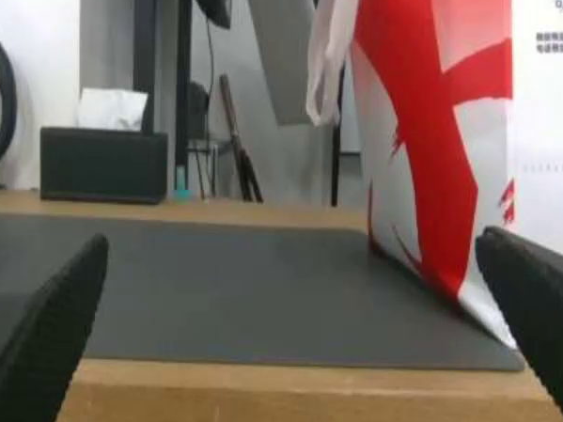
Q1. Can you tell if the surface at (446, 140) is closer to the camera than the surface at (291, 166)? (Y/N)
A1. Y

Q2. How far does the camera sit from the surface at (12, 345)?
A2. Close to 7.9 centimetres.

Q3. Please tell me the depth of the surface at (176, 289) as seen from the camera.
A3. Approximately 38.3 centimetres.

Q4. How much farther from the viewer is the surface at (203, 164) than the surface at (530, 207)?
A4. The gap is 193.4 centimetres.

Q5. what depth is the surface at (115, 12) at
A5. The camera is 104.9 centimetres from the surface at (115, 12).

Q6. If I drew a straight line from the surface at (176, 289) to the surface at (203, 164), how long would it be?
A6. approx 190.5 centimetres

